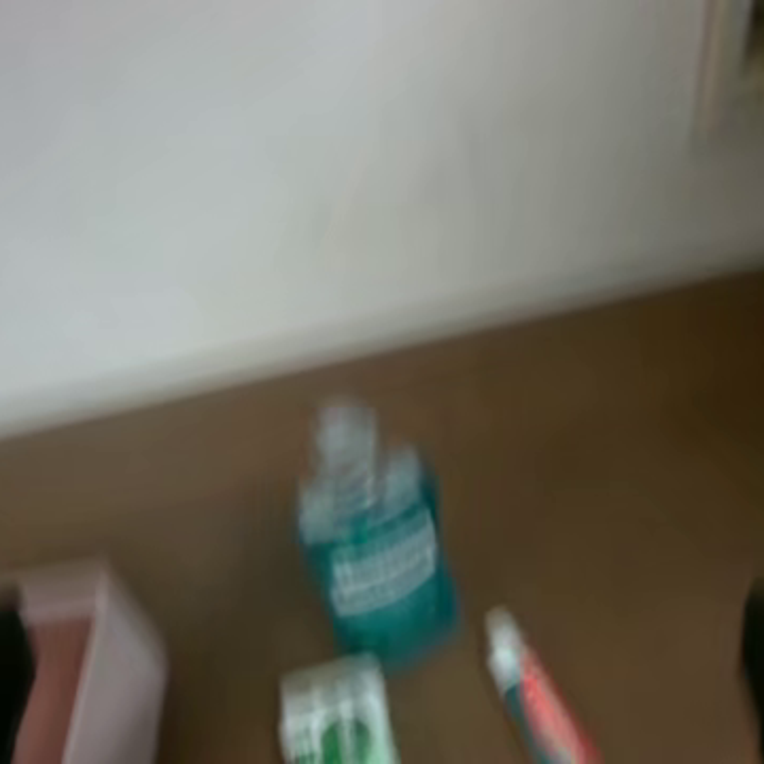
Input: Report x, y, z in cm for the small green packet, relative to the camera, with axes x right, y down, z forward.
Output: (-1.3, 18.1, 36.4)
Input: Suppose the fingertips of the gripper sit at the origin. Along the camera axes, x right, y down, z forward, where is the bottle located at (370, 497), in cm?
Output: (0.5, 2.2, 23.7)
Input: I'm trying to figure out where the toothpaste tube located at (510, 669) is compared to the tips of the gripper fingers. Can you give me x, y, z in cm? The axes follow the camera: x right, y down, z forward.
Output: (8.3, 12.5, 28.4)
